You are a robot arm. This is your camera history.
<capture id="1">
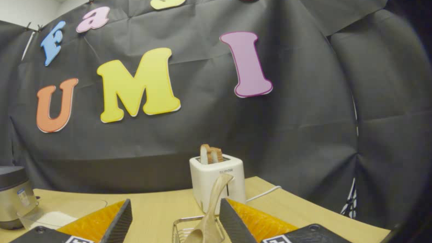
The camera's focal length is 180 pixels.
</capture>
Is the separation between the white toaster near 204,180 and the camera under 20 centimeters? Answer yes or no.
no
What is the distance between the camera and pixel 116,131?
Pixel 116,131 lies at roughly 64.3 centimeters from the camera.
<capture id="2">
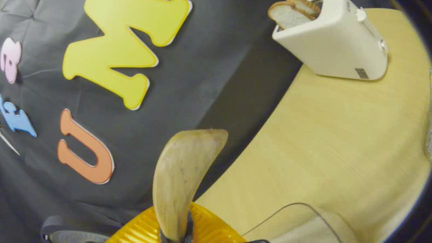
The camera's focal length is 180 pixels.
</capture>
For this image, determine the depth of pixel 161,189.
The estimated depth of pixel 161,189 from the camera is 7.9 centimeters.
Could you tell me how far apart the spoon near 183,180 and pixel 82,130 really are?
The actual distance between the spoon near 183,180 and pixel 82,130 is close to 63.3 centimeters.
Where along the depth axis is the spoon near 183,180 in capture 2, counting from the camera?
The depth of the spoon near 183,180 in capture 2 is 8.3 centimeters.
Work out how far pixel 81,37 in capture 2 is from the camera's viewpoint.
The range from the camera to pixel 81,37 in capture 2 is 36.4 centimeters.
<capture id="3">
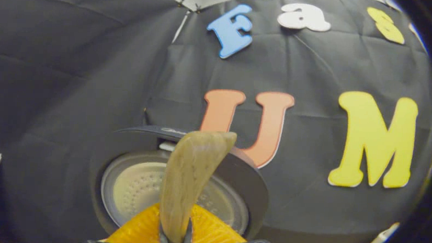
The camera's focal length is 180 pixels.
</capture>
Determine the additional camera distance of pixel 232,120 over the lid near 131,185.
The camera's distance to pixel 232,120 is greater than its distance to the lid near 131,185 by 50.2 centimeters.
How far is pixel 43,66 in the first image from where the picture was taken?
From the look of it, pixel 43,66 in the first image is 68.6 centimeters from the camera.
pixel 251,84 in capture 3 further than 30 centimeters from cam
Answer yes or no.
yes
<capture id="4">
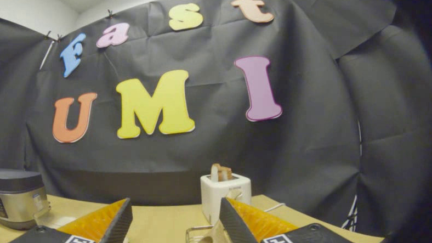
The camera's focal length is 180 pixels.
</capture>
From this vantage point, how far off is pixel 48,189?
In camera coordinates, pixel 48,189 has a depth of 62.8 centimeters.
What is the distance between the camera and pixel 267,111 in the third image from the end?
Relative to the camera, pixel 267,111 in the third image from the end sits at a depth of 53.2 centimeters.
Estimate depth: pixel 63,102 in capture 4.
From the look of it, pixel 63,102 in capture 4 is 77.6 centimeters from the camera.
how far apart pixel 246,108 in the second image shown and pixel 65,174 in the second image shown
A straight line from pixel 246,108 in the second image shown to pixel 65,174 in the second image shown would be 88.1 centimeters long.
